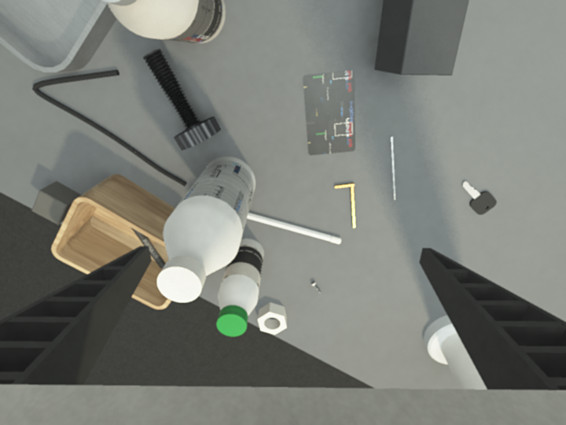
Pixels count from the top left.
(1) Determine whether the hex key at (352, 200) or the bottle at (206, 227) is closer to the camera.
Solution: The bottle
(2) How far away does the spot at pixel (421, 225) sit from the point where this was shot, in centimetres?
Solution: About 41.1 cm
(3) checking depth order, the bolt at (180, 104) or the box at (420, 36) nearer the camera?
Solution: The box
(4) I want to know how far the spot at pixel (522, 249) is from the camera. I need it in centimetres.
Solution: About 42.4 cm
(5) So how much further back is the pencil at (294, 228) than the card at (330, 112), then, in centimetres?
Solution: About 5.8 cm
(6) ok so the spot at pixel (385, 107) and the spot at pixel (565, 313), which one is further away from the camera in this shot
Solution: The spot at pixel (565, 313)
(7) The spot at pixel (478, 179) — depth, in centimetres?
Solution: About 38.2 cm
